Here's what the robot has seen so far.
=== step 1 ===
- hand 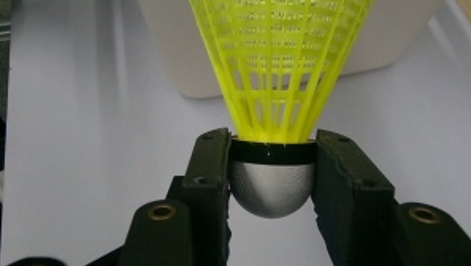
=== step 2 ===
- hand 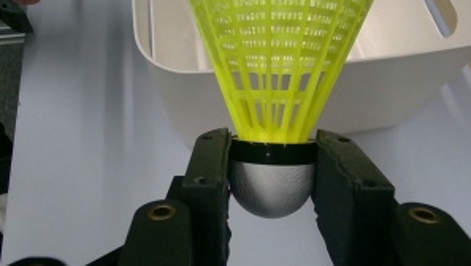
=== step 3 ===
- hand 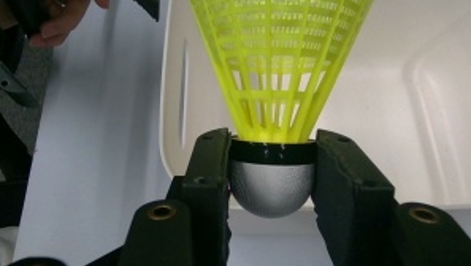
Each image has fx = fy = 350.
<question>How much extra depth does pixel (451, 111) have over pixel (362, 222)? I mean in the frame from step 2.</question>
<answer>By about 30.1 cm.</answer>
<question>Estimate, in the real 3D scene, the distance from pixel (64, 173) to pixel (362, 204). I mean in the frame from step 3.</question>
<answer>Estimated: 31.2 cm.</answer>
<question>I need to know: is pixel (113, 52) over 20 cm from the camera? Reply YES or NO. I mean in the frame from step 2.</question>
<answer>YES</answer>
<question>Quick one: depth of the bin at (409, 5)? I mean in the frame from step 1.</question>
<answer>It's 26.3 cm away.</answer>
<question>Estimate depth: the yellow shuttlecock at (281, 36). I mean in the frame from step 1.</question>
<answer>The yellow shuttlecock at (281, 36) sits about 7.1 cm away.</answer>
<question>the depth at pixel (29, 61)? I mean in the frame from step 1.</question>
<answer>Somewhere near 36.1 cm.</answer>
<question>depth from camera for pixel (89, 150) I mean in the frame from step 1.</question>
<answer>That's 32.1 cm.</answer>
